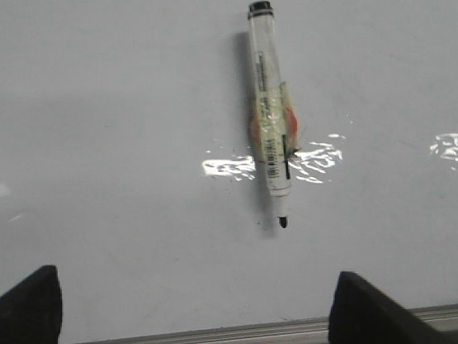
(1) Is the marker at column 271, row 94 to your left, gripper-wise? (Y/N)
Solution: N
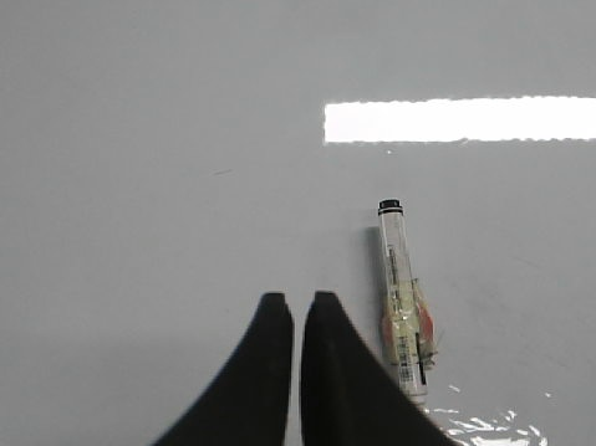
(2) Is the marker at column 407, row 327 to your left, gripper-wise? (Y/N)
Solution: N
